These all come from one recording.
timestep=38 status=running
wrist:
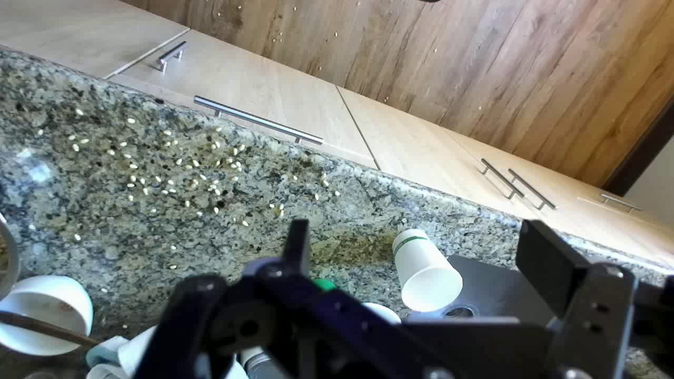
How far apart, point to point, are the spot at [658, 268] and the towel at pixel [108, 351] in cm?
About 101.4 centimeters.
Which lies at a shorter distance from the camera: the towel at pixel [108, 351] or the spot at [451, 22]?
The towel at pixel [108, 351].
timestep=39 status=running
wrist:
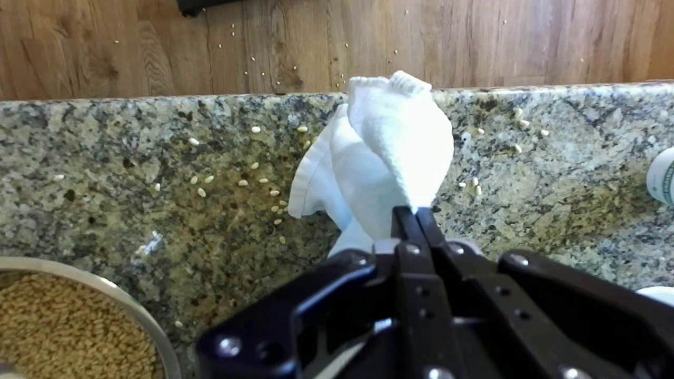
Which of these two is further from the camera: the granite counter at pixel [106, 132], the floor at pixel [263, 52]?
The floor.
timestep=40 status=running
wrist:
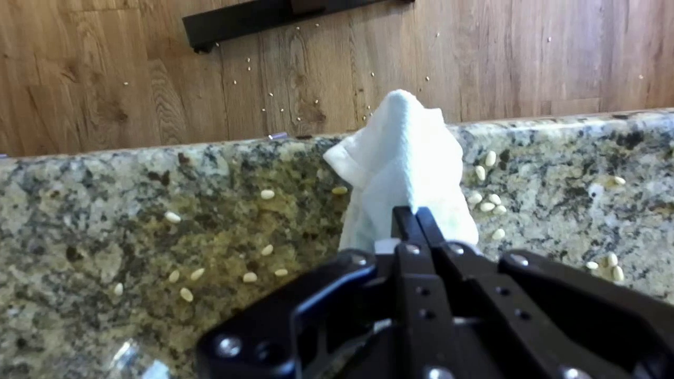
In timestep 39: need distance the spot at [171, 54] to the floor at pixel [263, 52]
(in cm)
About 27.1 centimeters.
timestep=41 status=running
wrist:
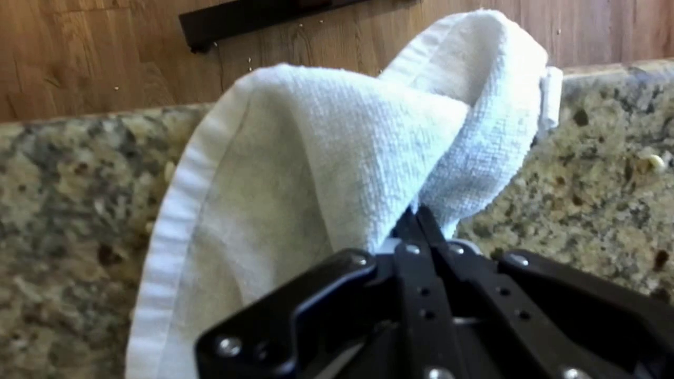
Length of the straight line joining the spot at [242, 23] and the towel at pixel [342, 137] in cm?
About 90.5 centimeters.
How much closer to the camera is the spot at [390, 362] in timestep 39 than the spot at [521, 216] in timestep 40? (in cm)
16.7 centimeters.
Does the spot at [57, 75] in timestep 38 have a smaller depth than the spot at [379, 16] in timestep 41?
Yes.
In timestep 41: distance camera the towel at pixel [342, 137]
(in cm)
About 14.1 centimeters.
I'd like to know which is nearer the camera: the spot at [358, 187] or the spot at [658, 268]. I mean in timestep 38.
The spot at [358, 187].
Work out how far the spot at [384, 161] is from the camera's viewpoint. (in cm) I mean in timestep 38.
About 74.6 centimeters.
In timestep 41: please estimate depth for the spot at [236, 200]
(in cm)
About 15.8 centimeters.
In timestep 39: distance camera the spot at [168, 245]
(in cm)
About 38.3 centimeters.
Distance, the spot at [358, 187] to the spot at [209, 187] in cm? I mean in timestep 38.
About 21.8 centimeters.
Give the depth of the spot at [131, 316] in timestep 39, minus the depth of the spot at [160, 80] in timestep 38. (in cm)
-22.6 centimeters.
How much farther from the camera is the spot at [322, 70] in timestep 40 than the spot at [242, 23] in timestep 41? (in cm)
15.5 centimeters.
